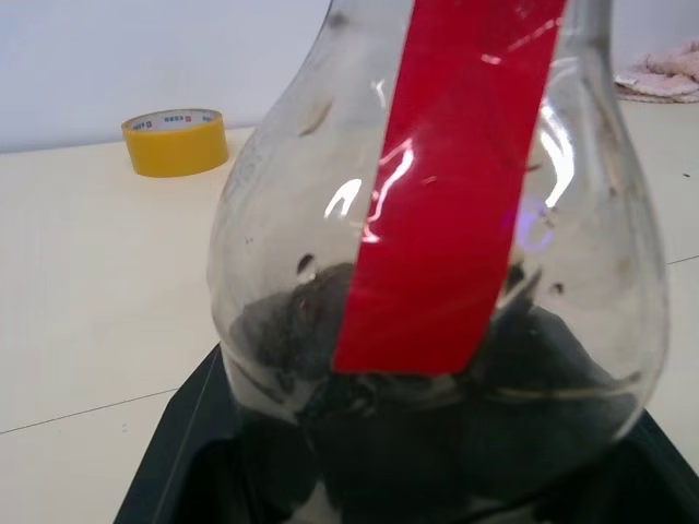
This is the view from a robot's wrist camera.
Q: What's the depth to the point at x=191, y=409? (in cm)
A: 6.7 centimeters, roughly.
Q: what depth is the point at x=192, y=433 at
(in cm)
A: It's about 6.2 centimeters away.
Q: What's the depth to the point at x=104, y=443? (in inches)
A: 5.9 inches, roughly.
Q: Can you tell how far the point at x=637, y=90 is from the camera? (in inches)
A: It's about 22.0 inches away.
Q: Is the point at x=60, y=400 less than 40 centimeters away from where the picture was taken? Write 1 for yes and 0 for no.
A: 1
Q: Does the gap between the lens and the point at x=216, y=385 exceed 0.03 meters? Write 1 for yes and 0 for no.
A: 1
